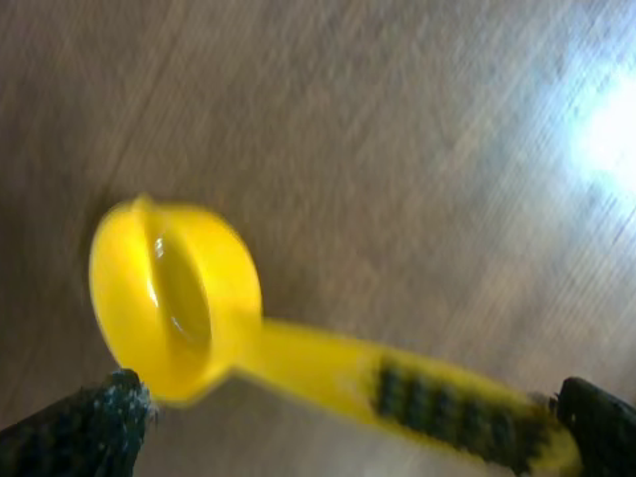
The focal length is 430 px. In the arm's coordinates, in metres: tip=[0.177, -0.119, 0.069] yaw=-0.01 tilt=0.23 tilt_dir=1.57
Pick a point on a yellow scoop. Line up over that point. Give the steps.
Yellow scoop: pixel (190, 335)
Going straight down, the gripper lands at: (354, 283)
Gap right in the image ≈ -0.064 m
Gap up in the image ≈ -0.017 m
Image right, in the arm's axes = (cos(yaw), sin(yaw)) = (cos(-0.01), sin(-0.01)) = (1.000, -0.010)
Image up, in the arm's axes = (-sin(yaw), cos(yaw)) = (0.010, 1.000)
Move = gap right * image right + gap up * image up = -0.064 * (1.000, -0.010) + (-0.017) * (0.010, 1.000) = (-0.064, -0.016) m
Target = tip + move = (0.177, -0.119) + (-0.064, -0.016) = (0.113, -0.135) m
Length of the move = sqrt((-0.064)^2 + (-0.016)^2) = 0.066 m
Lined up already (within 0.02 m)? 0.066 >= 0.02, so no
